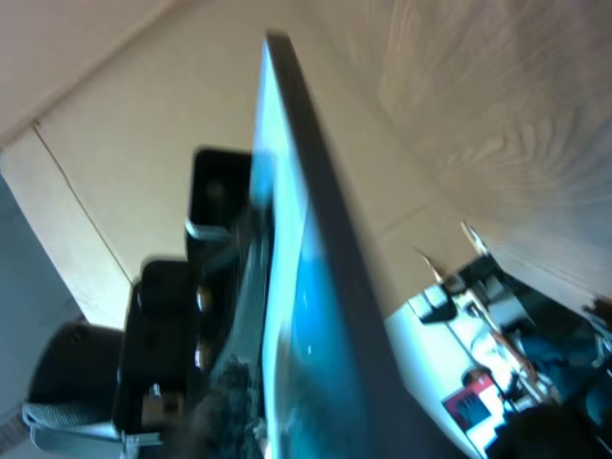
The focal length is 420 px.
Question: the depth at the spot at (x=130, y=103)?
1: 20 centimeters
2: 43 centimeters
3: 89 centimeters
4: 10 centimeters
Answer: 3

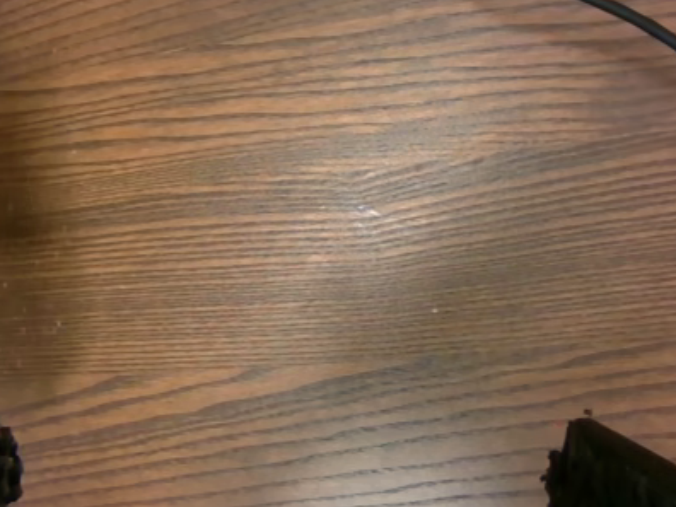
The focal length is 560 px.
Question: the depth at the spot at (x=67, y=393)?
1: 29 centimeters
2: 43 centimeters
Answer: 1

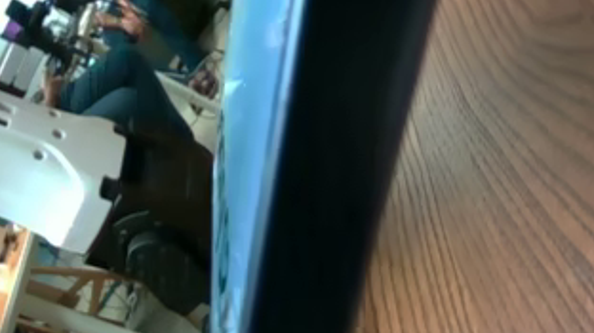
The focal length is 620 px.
Question: the depth at the spot at (x=4, y=21)?
1: 545 centimeters
2: 1149 centimeters
3: 259 centimeters
4: 123 centimeters
Answer: 3

